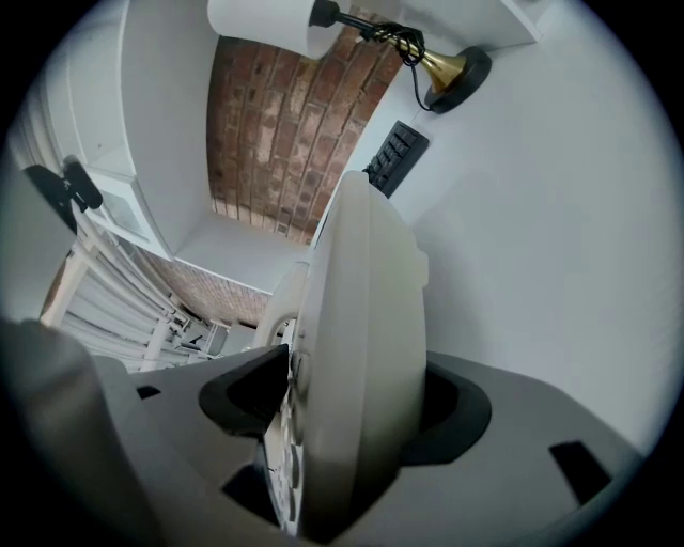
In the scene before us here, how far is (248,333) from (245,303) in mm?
938

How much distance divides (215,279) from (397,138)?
1553 mm

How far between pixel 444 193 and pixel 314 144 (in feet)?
1.37

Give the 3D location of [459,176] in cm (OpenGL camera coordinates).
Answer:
(12.2, 9.6, -13.1)

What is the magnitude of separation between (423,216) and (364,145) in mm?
270

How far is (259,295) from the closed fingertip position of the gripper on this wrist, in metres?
1.39

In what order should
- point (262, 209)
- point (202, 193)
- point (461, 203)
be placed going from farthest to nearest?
1. point (262, 209)
2. point (202, 193)
3. point (461, 203)

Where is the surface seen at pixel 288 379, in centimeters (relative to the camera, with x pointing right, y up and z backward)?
(-3.1, -6.5, -8.2)

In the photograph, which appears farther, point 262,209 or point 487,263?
point 262,209

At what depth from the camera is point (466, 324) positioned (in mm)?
98

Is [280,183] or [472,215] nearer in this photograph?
[472,215]

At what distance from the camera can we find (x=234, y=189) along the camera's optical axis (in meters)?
0.53

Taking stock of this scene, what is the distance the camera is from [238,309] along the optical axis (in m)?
1.70

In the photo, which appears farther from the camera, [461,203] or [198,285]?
[198,285]

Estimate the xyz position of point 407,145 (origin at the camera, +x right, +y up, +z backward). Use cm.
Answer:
(10.0, 18.3, -19.5)

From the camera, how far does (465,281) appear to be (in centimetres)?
10.9

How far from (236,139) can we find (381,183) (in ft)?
1.62

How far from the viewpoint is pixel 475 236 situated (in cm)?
10.8

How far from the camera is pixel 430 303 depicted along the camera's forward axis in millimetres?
136

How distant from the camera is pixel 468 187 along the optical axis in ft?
0.39

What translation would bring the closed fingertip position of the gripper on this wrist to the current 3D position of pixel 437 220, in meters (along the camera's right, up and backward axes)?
(0.109, 0.104, -0.044)

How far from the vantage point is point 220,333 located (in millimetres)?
2348

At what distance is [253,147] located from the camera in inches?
15.88

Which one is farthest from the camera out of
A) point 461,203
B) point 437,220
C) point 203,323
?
point 203,323

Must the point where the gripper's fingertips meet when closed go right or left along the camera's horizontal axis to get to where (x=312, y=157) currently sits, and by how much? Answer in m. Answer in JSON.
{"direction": "left", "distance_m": 0.077}

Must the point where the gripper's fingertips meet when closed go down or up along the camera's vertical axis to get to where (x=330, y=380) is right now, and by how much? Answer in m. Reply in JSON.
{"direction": "up", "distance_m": 0.017}

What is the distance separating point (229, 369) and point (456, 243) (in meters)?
0.18
